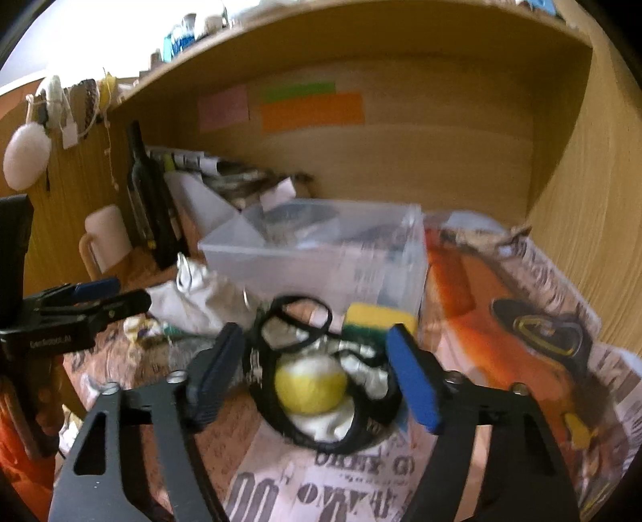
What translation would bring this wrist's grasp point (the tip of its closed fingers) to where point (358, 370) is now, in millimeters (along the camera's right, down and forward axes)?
(29, 36, 32)

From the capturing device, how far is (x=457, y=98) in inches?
11.18

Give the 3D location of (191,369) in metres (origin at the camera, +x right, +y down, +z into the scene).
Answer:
(-0.043, 0.036, 0.074)

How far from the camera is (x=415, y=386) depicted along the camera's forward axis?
7.6 cm

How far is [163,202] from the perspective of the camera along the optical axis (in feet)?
1.190

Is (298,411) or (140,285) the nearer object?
(298,411)

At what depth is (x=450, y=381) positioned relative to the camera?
6.8 centimetres

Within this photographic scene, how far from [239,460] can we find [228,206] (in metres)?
0.376

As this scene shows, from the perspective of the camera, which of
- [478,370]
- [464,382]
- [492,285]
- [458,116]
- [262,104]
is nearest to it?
[464,382]

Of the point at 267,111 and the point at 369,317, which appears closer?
the point at 369,317

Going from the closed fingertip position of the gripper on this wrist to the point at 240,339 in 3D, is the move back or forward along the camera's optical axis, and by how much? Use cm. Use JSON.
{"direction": "back", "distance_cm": 2.6}

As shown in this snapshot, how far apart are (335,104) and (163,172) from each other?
0.334 m

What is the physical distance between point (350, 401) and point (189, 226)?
0.365 metres

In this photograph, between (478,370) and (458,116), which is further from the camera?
(458,116)

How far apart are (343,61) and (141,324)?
49.4cm

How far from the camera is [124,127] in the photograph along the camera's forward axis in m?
0.344

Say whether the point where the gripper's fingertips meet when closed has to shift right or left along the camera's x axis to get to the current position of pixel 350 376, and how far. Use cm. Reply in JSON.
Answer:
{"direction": "right", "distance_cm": 2.3}

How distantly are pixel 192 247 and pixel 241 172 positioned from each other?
17.1 cm

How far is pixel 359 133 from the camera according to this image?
384 mm

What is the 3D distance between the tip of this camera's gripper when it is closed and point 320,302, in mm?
76

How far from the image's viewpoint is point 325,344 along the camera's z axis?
0.199 metres

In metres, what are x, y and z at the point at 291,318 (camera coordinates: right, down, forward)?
(-0.020, 0.044, 0.207)

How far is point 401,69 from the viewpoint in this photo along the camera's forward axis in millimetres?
293

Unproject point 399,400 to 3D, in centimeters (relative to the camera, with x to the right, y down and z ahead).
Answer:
(5.5, 8.7, 13.7)

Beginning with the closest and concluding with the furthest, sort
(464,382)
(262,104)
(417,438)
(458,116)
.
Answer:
(464,382) < (417,438) < (458,116) < (262,104)

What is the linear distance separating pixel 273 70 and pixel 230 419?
20.54 inches

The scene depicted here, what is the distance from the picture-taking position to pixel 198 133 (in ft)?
1.599
